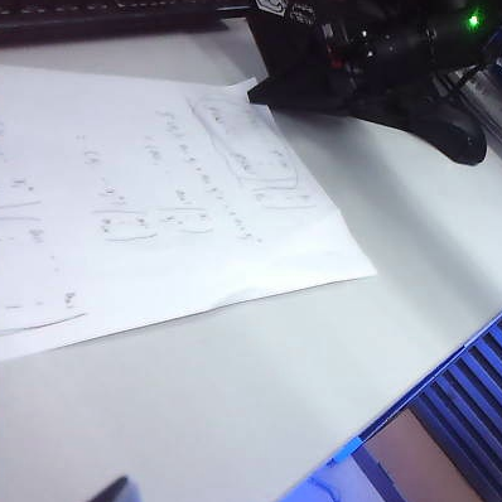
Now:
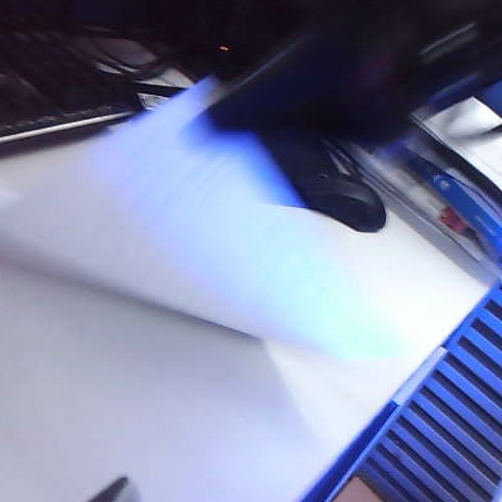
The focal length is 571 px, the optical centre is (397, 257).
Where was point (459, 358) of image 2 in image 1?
out of view
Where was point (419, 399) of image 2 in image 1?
[481, 345]
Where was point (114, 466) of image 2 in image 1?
[214, 347]
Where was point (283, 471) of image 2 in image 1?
[369, 381]
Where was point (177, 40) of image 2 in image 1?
out of view
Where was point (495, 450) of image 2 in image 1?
out of view
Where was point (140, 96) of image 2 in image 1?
out of view
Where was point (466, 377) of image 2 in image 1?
out of view
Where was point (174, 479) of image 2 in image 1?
[268, 370]
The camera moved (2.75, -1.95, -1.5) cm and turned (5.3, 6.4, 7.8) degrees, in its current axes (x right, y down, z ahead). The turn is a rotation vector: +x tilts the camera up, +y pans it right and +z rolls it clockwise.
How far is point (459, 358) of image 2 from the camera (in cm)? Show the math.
In image 1: out of view, so can't triangulate
Depth ≈ 114.2 cm
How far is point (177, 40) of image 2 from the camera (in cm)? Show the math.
In image 1: out of view, so can't triangulate
Depth ≈ 77.1 cm
